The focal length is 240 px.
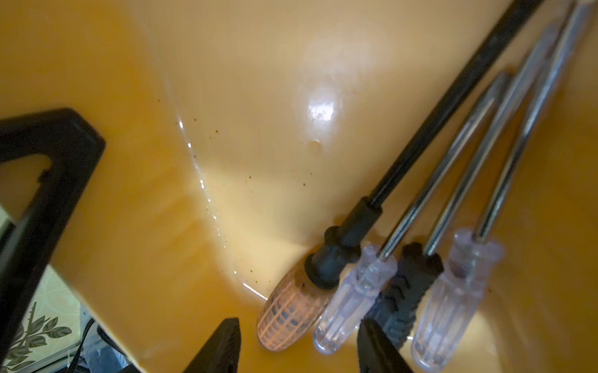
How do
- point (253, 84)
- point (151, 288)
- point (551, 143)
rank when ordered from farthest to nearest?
point (151, 288), point (253, 84), point (551, 143)

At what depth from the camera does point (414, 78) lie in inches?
3.03

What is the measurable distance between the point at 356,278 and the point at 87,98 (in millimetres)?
125

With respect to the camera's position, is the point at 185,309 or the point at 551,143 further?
the point at 185,309

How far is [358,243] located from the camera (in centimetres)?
10.2

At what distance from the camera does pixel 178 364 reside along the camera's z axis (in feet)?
0.409

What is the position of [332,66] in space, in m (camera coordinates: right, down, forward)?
(0.011, -0.037, 0.082)

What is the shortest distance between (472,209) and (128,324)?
153 millimetres

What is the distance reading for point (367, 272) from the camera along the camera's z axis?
10.5cm

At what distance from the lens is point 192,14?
0.293 feet

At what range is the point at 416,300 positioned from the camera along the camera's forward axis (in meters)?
0.102

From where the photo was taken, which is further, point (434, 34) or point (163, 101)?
point (163, 101)

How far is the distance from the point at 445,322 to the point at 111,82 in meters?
0.159

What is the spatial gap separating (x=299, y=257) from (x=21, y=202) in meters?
0.112

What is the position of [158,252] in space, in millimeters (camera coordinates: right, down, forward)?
(-71, 31, 121)

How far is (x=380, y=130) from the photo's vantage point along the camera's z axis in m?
0.089

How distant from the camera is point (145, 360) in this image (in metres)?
0.116
